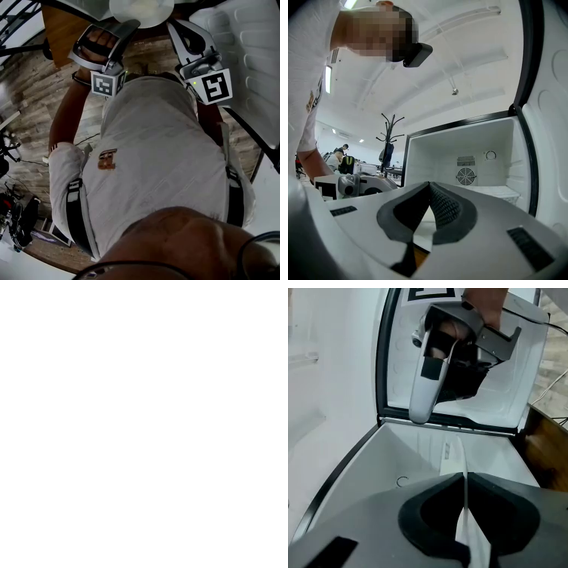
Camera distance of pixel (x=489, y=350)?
9.9 cm

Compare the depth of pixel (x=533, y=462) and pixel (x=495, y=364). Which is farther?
Pixel (x=533, y=462)

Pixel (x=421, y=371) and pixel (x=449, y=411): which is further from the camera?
Pixel (x=449, y=411)

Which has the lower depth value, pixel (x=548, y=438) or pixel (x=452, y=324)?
Pixel (x=452, y=324)

